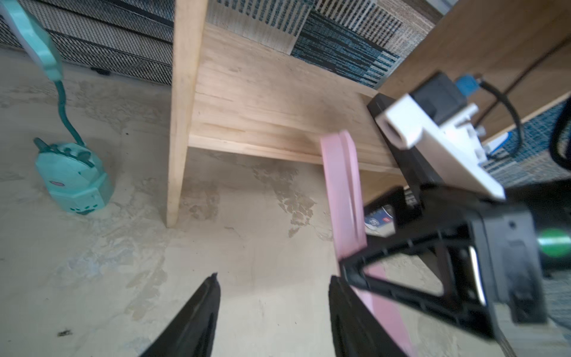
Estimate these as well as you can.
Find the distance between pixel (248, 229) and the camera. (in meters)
About 0.378 meters.
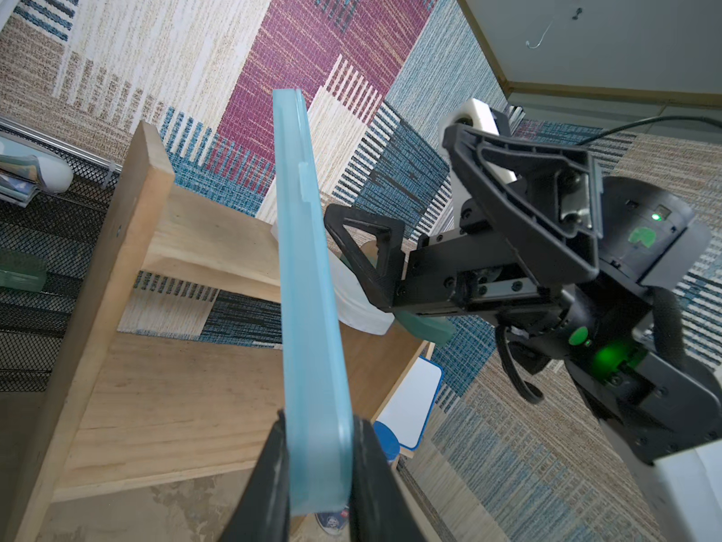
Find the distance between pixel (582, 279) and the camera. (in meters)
About 0.140 meters.
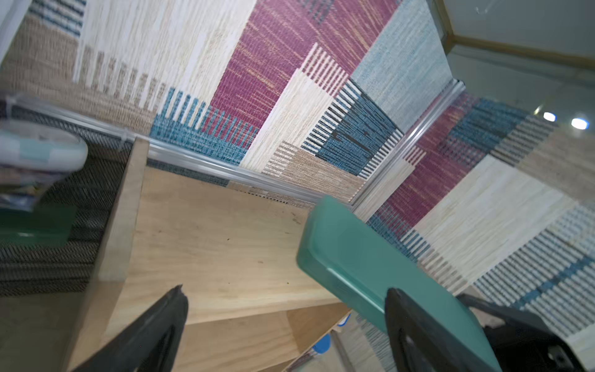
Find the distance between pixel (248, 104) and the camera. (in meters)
About 0.444 meters.
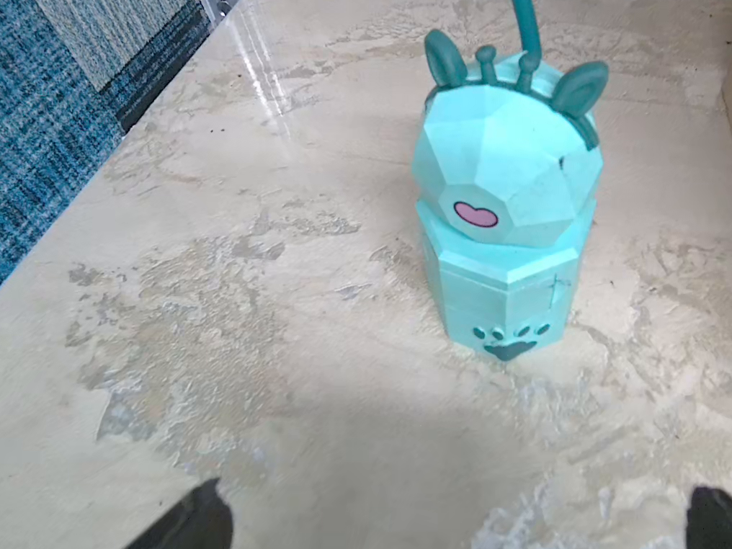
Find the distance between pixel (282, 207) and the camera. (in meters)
About 0.261 meters.
